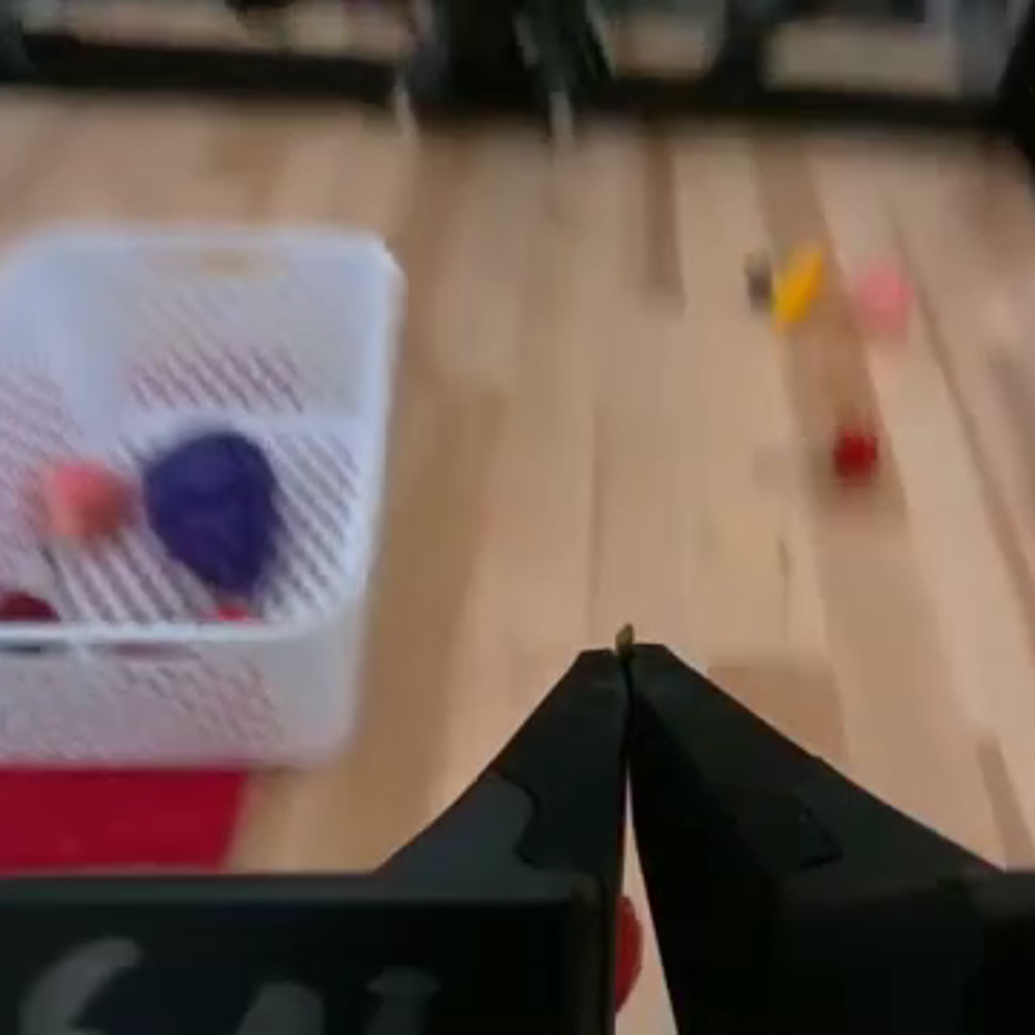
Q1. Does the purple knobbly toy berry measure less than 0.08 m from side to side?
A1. yes

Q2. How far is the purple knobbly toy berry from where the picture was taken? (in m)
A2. 0.329 m

